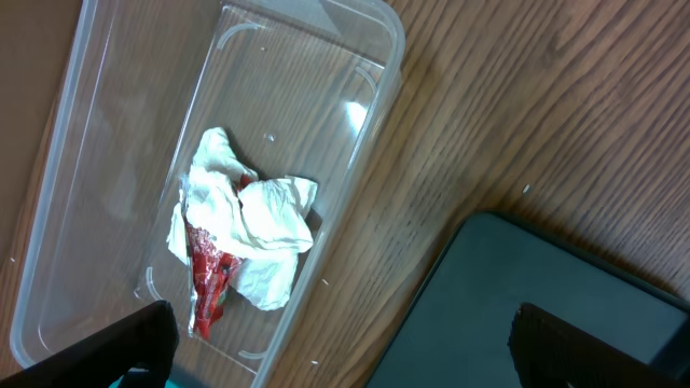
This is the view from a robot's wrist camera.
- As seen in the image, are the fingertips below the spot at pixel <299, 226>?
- Yes.
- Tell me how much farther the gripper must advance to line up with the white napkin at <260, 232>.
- 15.2 cm.
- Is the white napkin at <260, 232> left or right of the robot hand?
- Left.
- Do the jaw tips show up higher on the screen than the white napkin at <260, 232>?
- No.
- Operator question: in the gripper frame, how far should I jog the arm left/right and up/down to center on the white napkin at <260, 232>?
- 6.2 cm to the left, 6.4 cm down.
